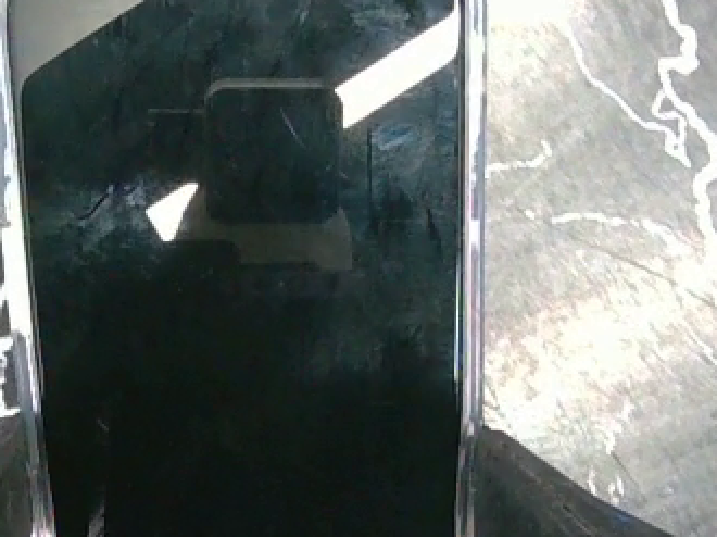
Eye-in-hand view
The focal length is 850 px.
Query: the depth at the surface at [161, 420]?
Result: 13.5cm, roughly.
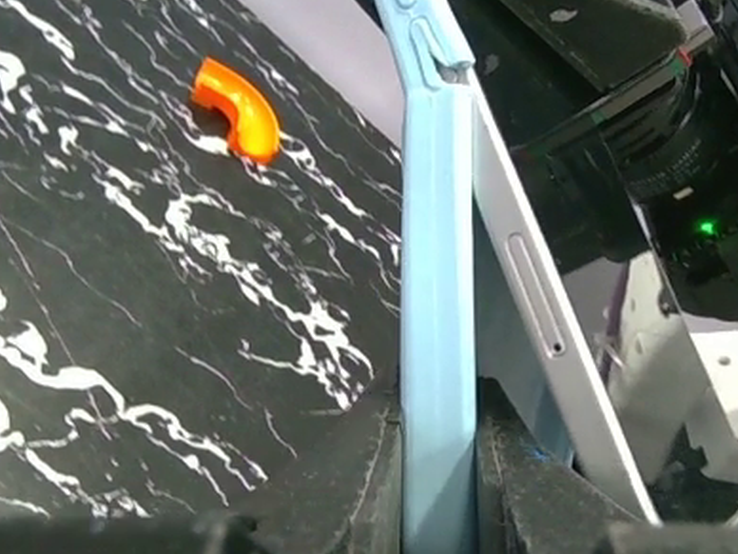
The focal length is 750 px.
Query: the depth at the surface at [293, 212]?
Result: 55.6cm, roughly.
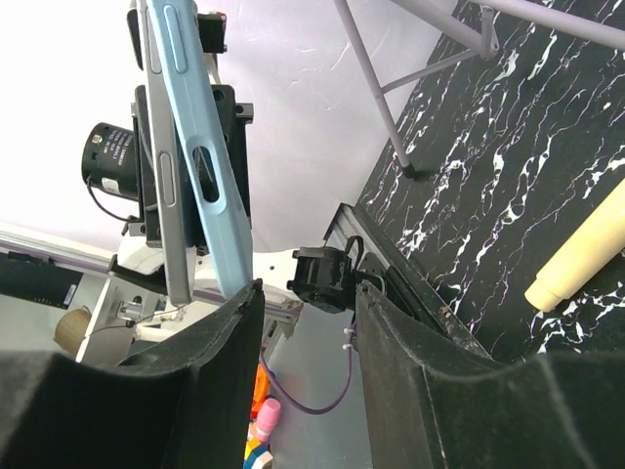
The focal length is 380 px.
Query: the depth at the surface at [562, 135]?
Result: 38.7cm, roughly.
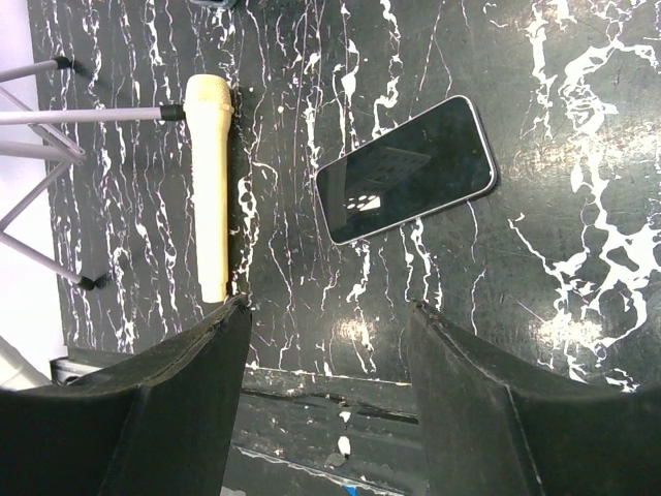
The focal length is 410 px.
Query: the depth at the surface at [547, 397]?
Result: 6.0cm, roughly.
